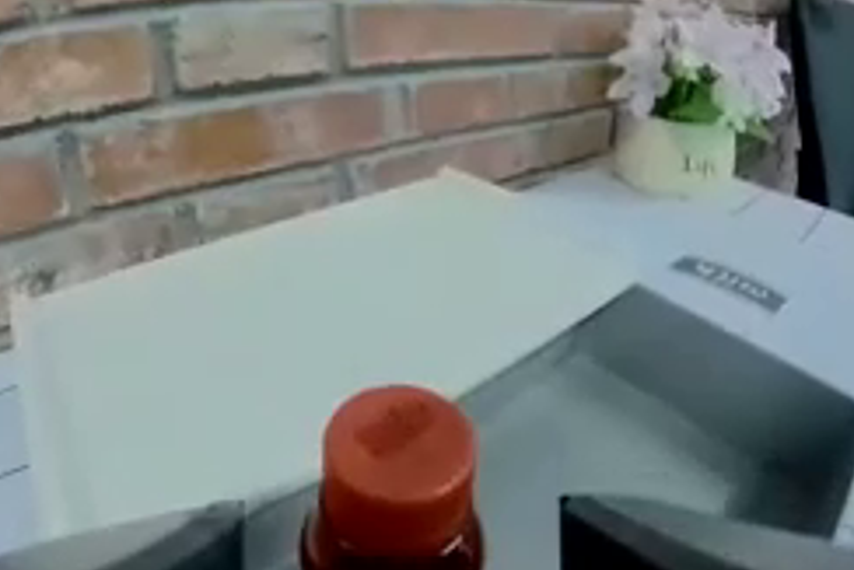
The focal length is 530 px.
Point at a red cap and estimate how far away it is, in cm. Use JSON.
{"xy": [400, 445], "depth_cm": 9.6}
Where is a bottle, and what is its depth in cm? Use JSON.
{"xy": [393, 536], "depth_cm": 9.0}
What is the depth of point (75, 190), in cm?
28.7
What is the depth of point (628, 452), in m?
0.216
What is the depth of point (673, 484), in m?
0.200
